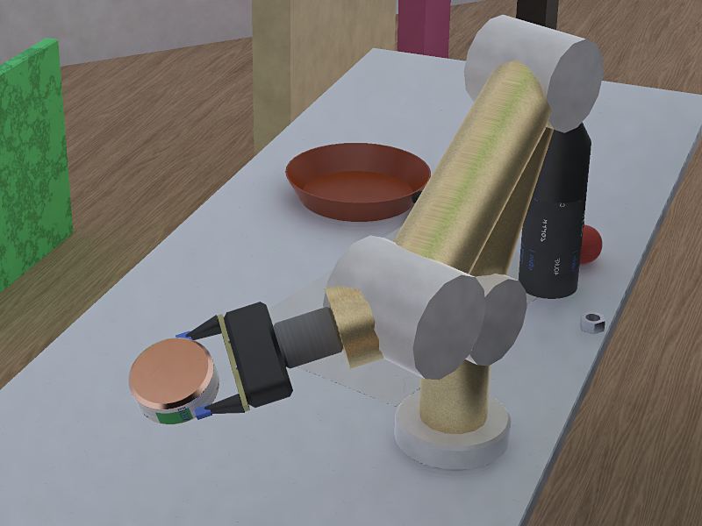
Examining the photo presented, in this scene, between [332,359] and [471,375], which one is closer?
[471,375]

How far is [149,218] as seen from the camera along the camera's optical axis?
397.9 cm

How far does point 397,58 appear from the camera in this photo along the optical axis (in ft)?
10.204

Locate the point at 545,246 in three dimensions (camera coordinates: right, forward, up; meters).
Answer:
(0.279, 2.184, 0.023)

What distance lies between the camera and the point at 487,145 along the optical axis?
5.288 feet

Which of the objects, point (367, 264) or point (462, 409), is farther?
point (462, 409)

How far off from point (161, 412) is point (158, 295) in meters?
0.764

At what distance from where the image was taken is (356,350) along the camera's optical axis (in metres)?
1.469

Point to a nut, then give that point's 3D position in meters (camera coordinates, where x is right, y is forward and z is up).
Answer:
(592, 323), at (0.338, 2.127, -0.084)

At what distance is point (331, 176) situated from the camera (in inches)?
101.59

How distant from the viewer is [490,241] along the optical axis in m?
1.756

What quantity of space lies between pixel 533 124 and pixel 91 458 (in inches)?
26.46

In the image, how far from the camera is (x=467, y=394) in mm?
1822

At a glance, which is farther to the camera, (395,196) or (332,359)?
(395,196)

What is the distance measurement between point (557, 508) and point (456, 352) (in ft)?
4.874

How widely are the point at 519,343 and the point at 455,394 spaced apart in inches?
12.24

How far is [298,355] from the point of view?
4.854 ft

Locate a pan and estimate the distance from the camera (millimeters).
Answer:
(358, 181), 2566 millimeters

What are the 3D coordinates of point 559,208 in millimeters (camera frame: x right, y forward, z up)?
(295, 2152, 78)
